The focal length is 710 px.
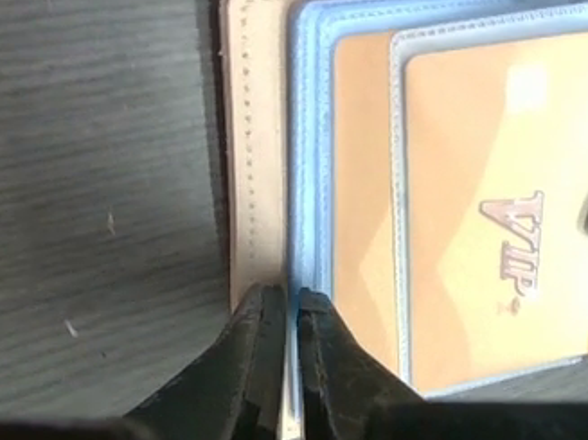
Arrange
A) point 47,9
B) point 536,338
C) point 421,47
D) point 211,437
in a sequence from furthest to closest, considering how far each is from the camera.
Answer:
point 536,338 → point 421,47 → point 47,9 → point 211,437

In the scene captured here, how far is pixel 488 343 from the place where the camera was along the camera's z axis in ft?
0.55

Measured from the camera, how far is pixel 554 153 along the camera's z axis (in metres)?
0.15

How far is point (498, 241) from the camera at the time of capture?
0.16 m

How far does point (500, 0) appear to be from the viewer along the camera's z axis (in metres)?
0.14

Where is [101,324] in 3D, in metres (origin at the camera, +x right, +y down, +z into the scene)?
(-0.037, 0.020, 0.138)

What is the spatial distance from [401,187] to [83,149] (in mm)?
63

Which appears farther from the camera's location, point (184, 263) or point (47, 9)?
point (184, 263)

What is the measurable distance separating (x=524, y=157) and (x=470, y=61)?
1.02 inches

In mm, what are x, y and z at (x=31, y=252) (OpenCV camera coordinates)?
(-47, 6, 128)

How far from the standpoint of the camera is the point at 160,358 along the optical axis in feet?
0.48

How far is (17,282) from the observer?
128mm

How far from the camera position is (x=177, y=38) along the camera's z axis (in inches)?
5.01

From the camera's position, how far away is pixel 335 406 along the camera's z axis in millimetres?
84

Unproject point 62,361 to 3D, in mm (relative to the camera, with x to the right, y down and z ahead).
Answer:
(-45, 27, 137)

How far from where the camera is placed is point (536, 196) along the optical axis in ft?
0.52

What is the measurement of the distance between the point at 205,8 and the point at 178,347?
0.07 meters

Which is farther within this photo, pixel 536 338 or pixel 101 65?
pixel 536 338

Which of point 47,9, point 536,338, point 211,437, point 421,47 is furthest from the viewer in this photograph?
point 536,338

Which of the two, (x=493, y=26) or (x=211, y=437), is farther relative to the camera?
(x=493, y=26)

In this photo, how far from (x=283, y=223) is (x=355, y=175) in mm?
18

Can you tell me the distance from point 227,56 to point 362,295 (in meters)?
0.06

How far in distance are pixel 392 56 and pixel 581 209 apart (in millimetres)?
61
